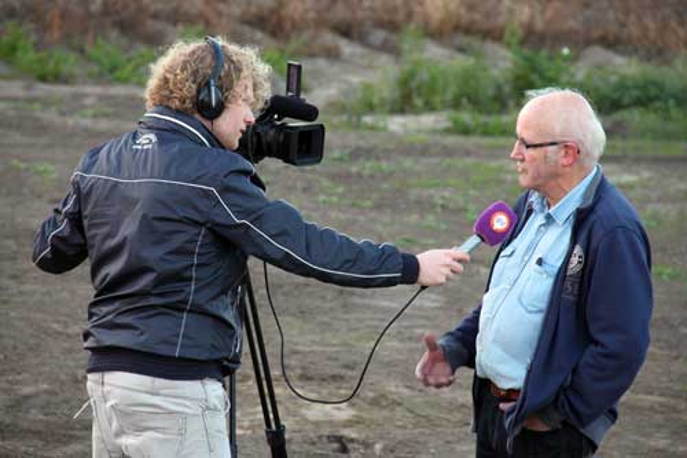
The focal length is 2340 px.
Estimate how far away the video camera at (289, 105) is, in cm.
791.3
